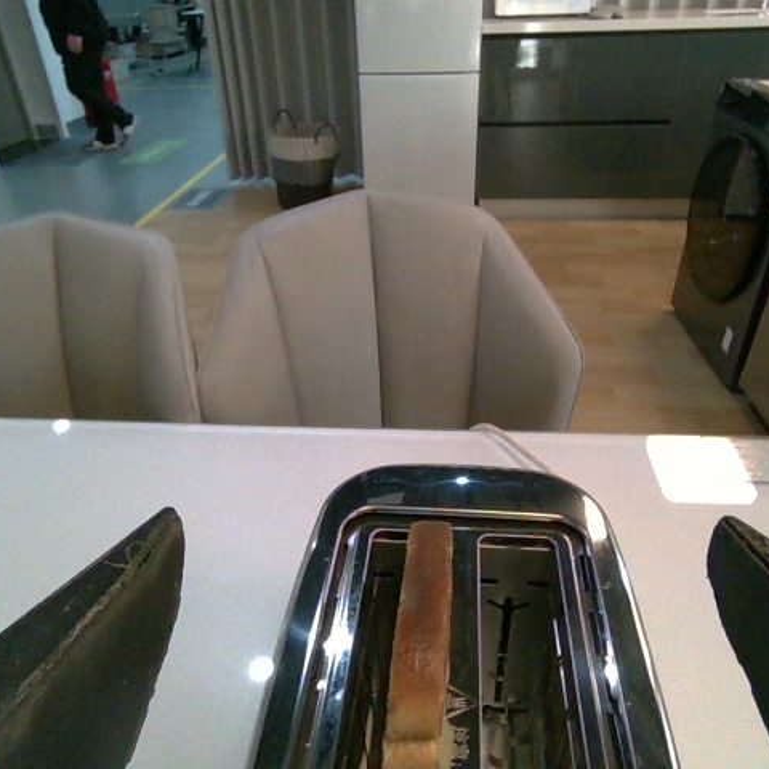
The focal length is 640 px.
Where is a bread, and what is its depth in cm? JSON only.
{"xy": [418, 672], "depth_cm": 20.0}
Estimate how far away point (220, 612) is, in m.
0.507
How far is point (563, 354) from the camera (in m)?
0.816
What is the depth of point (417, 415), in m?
0.921
